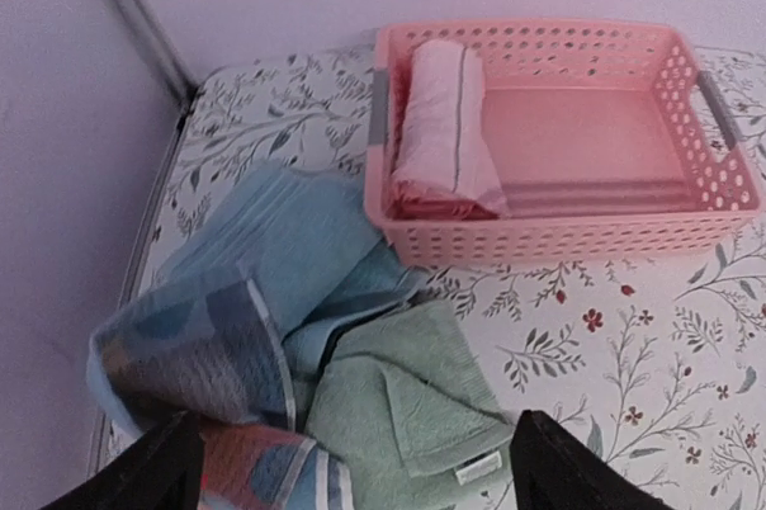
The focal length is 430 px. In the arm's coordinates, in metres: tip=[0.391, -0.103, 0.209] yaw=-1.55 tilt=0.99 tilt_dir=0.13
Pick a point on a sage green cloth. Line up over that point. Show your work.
Sage green cloth: at (403, 409)
Going straight down, the gripper lands at: (404, 445)
Offset right in the picture ≈ 0.000 m
Offset up in the picture ≈ 0.022 m
Picture right, in the arm's axes = (cos(yaw), sin(yaw)) = (cos(-1.55), sin(-1.55)) = (0.021, -1.000)
Picture up, in the arm's axes = (-sin(yaw), cos(yaw)) = (1.000, 0.021)
Move = offset right × picture right + offset up × picture up = 0.000 × (0.021, -1.000) + 0.022 × (1.000, 0.021) = (0.022, 0.000) m
Goal = tip + move = (0.391, -0.103) + (0.022, 0.000) = (0.413, -0.103) m
Distance to move = √(0.022² + 0.000²) = 0.022 m
Lined up before the move (within 0.02 m)? 0.022 ≥ 0.02, so no
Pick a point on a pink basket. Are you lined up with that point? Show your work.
Pink basket: at (611, 174)
Going straight down, the gripper lands at: (404, 445)
Offset right in the picture ≈ 0.193 m
Offset up in the picture ≈ 0.202 m
Picture right, in the arm's axes = (cos(yaw), sin(yaw)) = (cos(-1.55), sin(-1.55)) = (0.021, -1.000)
Picture up, in the arm's axes = (-sin(yaw), cos(yaw)) = (1.000, 0.021)
Move = offset right × picture right + offset up × picture up = 0.193 × (0.021, -1.000) + 0.202 × (1.000, 0.021) = (0.206, -0.189) m
Goal = tip + move = (0.391, -0.103) + (0.206, -0.189) = (0.597, -0.292) m
Distance to move = √(0.206² + (-0.189)²) = 0.280 m
Lined up (within 0.02 m)? 0.280 ≥ 0.02, so no
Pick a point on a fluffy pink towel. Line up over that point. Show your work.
Fluffy pink towel: at (445, 175)
Going straight down, the gripper lands at: (404, 445)
Offset right in the picture ≈ 0.038 m
Offset up in the picture ≈ 0.172 m
Picture right, in the arm's axes = (cos(yaw), sin(yaw)) = (cos(-1.55), sin(-1.55)) = (0.021, -1.000)
Picture up, in the arm's axes = (-sin(yaw), cos(yaw)) = (1.000, 0.021)
Move = offset right × picture right + offset up × picture up = 0.038 × (0.021, -1.000) + 0.172 × (1.000, 0.021) = (0.173, -0.034) m
Goal = tip + move = (0.391, -0.103) + (0.173, -0.034) = (0.564, -0.137) m
Distance to move = √(0.173² + (-0.034)²) = 0.176 m
Lined up before the move (within 0.02 m)? 0.176 ≥ 0.02, so no
